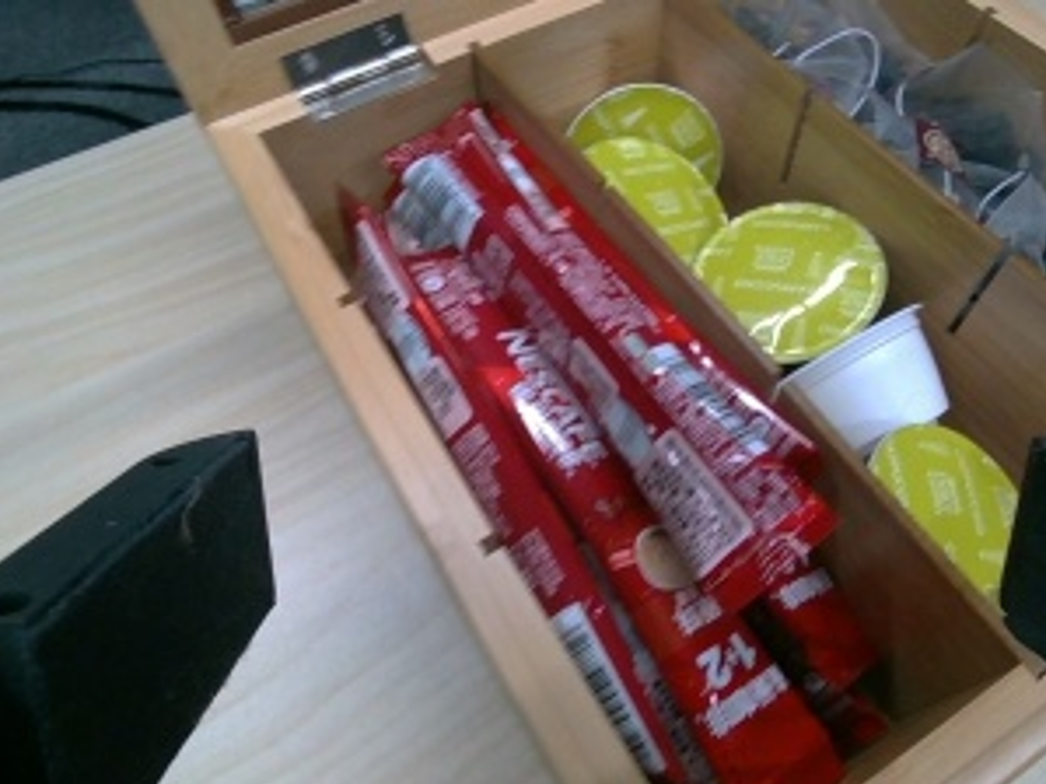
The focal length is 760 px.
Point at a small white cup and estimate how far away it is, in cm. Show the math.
Pixel: (872, 383)
Endpoints: (847, 342), (893, 429)
Size in the image = sqrt((893 - 847)**2 + (429 - 342)**2) = 98 px
Real size ~ 2.4 cm
Distance = focal length * real size / size in the image = 760 * 2.4 / 98 = 18.6 cm
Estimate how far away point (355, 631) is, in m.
0.210
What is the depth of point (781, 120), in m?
0.221
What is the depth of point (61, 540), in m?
0.066
